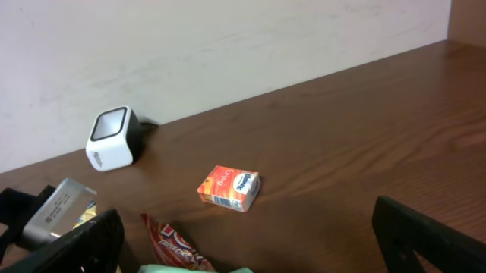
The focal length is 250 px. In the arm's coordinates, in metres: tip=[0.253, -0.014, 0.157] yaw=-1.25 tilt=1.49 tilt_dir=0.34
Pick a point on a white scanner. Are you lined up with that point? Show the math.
White scanner: pixel (112, 139)
Spot straight below the gripper: below the image
Error right in the image: about -0.279 m
Error up in the image: about 0.338 m
Image right, in the arm's axes = (cos(yaw), sin(yaw)) = (cos(-1.25), sin(-1.25)) = (0.315, -0.949)
Image up, in the arm's axes = (-sin(yaw), cos(yaw)) = (0.949, 0.315)
Move = error right * image right + error up * image up = -0.279 * (0.315, -0.949) + 0.338 * (0.949, 0.315) = (0.233, 0.371) m
New position = tip + move = (0.253, -0.014) + (0.233, 0.371) = (0.486, 0.357) m
Length of the move = sqrt(0.233^2 + 0.371^2) = 0.438 m
Lined up (within 0.02 m)? 0.438 >= 0.02, so no
